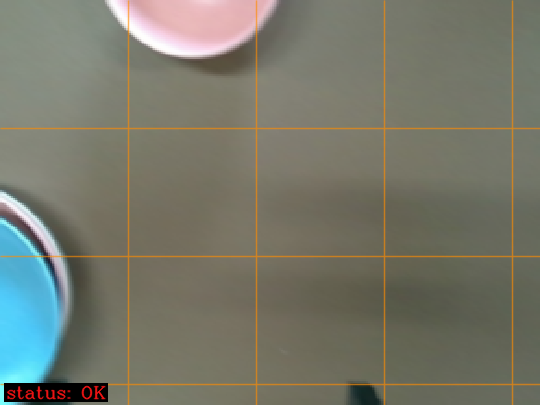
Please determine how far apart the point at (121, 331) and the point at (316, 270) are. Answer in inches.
7.8 in
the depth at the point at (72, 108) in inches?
16.0 in
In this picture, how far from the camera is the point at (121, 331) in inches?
17.6 in
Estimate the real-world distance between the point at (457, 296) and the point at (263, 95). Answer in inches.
10.1 in
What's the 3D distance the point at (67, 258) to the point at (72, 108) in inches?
5.5 in
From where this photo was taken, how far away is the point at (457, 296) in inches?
17.4 in
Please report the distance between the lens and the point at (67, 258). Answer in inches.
17.0 in
